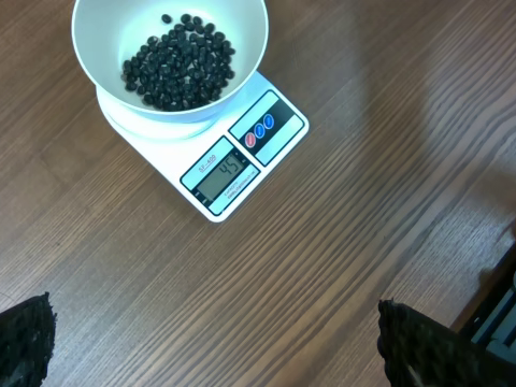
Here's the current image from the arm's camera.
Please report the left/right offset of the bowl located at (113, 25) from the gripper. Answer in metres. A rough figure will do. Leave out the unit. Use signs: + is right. -0.11
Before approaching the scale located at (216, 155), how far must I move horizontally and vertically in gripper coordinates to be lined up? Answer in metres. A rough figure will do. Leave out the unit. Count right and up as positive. [-0.01, -0.05]
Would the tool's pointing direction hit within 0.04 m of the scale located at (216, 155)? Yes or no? no
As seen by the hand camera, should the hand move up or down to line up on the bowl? up
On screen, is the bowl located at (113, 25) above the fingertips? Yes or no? yes
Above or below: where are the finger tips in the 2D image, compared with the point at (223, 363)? above
